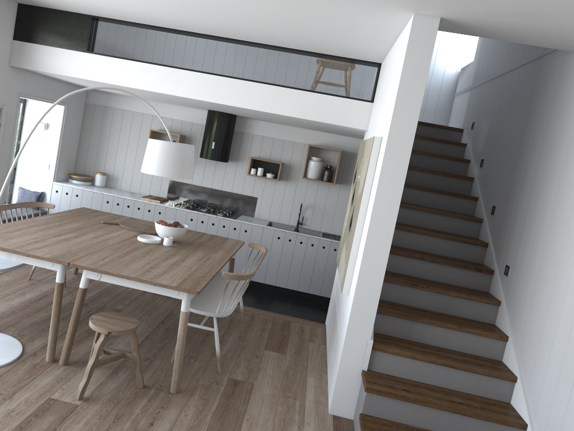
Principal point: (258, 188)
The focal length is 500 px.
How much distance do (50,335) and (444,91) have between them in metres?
5.73

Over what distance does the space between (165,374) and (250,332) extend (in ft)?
4.21

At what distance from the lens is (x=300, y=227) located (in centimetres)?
713

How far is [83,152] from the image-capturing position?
752 cm

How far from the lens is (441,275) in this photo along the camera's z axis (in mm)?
4218

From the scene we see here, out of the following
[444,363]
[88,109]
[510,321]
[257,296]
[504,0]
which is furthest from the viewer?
[88,109]

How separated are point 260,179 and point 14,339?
4.14 m

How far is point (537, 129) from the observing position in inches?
154

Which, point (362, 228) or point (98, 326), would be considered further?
point (362, 228)

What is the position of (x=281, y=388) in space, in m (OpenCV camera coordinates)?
(0.18, 1.53, 3.79)

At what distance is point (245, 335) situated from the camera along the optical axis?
470 centimetres

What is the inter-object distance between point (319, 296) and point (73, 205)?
12.0ft

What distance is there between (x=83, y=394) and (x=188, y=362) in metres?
0.96

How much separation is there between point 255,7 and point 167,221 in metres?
2.14

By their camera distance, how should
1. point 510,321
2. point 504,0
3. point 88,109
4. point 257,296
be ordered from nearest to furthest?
point 504,0 < point 510,321 < point 257,296 < point 88,109

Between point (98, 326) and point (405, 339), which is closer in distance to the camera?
point (98, 326)

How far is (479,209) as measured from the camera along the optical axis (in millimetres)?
4826

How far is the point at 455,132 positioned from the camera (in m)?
5.97

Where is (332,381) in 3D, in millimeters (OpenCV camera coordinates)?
(564, 1460, 3761)

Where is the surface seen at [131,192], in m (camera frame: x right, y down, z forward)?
(-1.91, 0.05, 7.47)

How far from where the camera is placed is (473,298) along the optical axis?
12.9 ft

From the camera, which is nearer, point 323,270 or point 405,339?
point 405,339

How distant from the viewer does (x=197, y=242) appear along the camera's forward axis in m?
4.87
